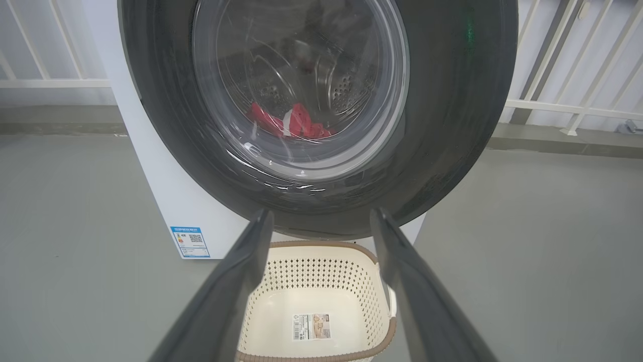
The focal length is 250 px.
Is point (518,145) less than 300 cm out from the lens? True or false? True
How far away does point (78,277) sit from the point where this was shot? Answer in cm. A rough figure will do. 60 cm
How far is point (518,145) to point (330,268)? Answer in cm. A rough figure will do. 142 cm
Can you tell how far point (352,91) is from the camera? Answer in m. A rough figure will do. 0.45 m
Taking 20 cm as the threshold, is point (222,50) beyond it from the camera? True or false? True
